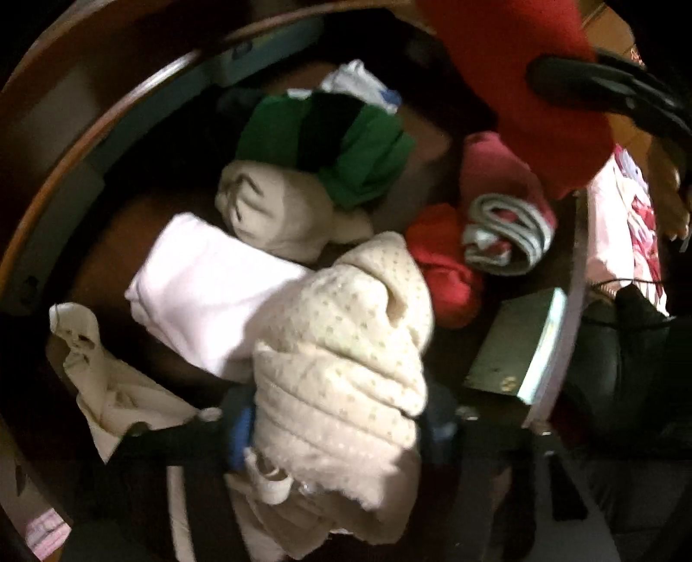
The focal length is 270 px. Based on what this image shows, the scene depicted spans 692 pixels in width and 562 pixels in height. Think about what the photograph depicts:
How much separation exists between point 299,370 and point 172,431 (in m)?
0.049

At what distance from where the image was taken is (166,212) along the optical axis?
0.136 metres

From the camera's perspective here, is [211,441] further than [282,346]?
No

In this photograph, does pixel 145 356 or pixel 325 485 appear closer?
pixel 325 485

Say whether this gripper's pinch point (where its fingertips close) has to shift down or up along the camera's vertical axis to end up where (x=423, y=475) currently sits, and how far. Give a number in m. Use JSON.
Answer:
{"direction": "down", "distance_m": 0.022}

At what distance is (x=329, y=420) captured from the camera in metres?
0.073

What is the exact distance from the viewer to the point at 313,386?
7.7cm

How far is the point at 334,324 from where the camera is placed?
0.285 feet

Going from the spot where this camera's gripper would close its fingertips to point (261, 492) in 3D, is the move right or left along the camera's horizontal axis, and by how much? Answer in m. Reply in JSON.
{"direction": "left", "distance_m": 0.028}

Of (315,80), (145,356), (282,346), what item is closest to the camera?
(282,346)

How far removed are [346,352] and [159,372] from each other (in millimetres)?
122

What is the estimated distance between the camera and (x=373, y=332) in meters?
0.084

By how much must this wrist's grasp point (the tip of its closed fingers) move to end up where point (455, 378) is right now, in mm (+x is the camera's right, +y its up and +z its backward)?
(82, -23, -36)

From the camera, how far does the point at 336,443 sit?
0.071 m

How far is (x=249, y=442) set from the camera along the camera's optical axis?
0.081 m

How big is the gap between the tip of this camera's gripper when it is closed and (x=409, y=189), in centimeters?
13.2

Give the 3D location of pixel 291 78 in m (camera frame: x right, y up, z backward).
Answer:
(-0.040, 0.185, -0.167)

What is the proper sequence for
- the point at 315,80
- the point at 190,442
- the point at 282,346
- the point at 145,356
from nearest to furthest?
the point at 190,442 < the point at 282,346 < the point at 145,356 < the point at 315,80

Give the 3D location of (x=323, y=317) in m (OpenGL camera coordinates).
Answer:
(-0.005, -0.007, -0.089)

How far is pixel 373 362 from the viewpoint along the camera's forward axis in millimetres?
81

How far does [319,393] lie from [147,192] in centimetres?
16.7

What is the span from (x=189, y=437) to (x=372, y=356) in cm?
6.5

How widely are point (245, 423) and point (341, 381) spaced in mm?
38

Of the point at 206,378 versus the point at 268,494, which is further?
the point at 206,378

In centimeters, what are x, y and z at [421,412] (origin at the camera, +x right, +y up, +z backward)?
(2.7, -3.8, -7.8)

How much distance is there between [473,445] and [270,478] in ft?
0.222

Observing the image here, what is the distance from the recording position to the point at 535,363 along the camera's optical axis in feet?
0.368
